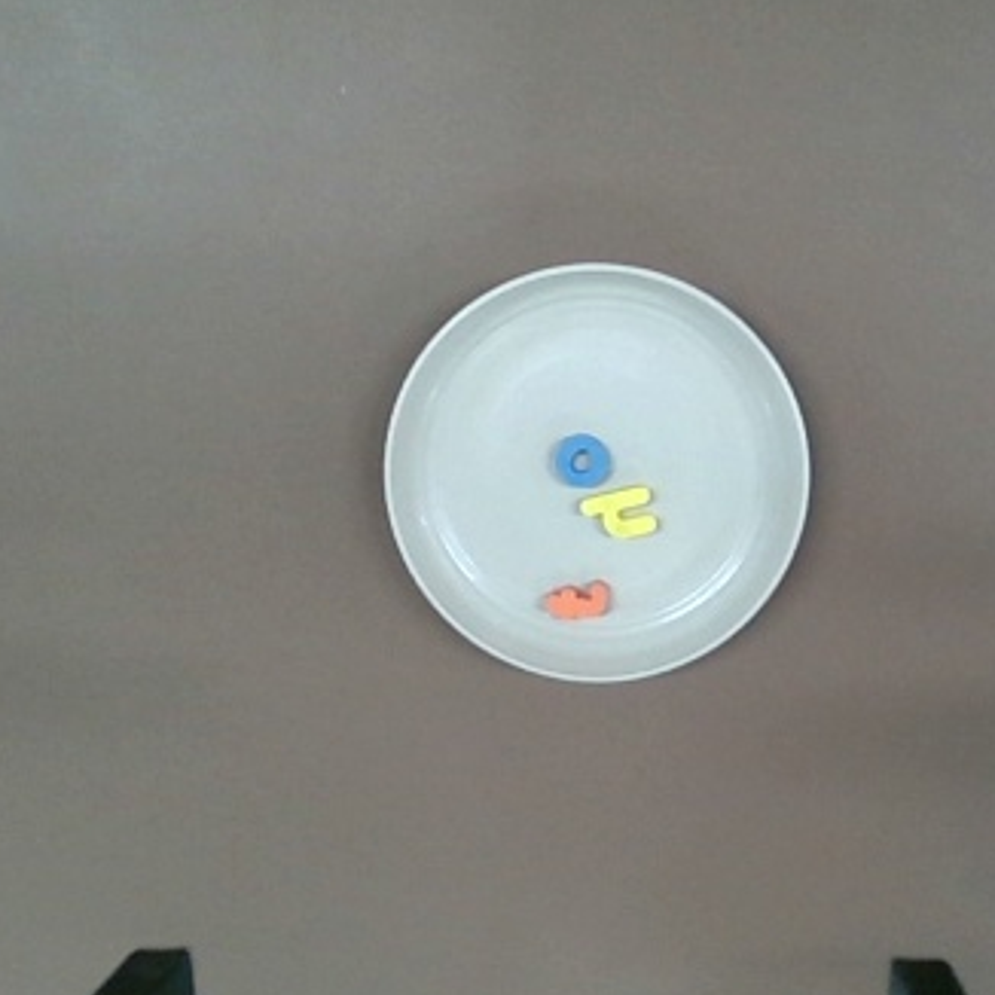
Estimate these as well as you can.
Query: Locate a beige plate and estimate the distance from the camera (mm). Not visible? Then just say 'NOT_FOUND'.
Result: x=471, y=355, 555 mm
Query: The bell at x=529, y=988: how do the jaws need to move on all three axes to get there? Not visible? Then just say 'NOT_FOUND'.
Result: NOT_FOUND
